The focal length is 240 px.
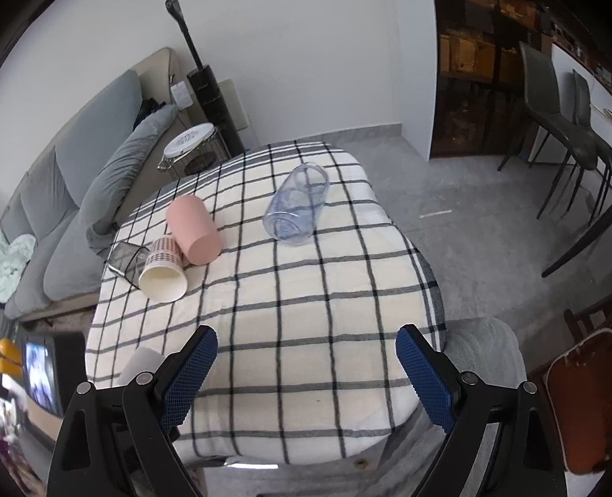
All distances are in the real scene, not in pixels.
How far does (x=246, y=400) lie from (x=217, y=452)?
7.8cm

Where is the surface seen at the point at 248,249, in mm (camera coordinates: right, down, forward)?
(-85, 1, 350)

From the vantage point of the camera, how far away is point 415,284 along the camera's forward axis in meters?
0.267

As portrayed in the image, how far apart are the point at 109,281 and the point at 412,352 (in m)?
0.532

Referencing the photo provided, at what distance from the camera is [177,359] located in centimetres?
7.6

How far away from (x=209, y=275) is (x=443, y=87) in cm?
130.4

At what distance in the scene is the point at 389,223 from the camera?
33.2cm

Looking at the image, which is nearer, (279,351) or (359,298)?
(279,351)

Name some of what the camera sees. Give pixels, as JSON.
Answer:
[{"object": "grey sofa", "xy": [66, 196]}, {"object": "clear bluish plastic cup", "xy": [297, 205]}]

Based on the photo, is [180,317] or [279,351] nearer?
[279,351]

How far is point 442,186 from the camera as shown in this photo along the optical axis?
40.45 inches

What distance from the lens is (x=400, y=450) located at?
152mm

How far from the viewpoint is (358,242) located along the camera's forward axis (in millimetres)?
319

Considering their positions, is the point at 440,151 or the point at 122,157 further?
the point at 440,151

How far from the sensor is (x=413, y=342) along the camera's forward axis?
3.49 inches

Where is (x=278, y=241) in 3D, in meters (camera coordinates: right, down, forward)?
(-0.040, -0.011, 0.349)

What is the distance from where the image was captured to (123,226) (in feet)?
1.575

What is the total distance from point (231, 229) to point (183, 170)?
0.474 m
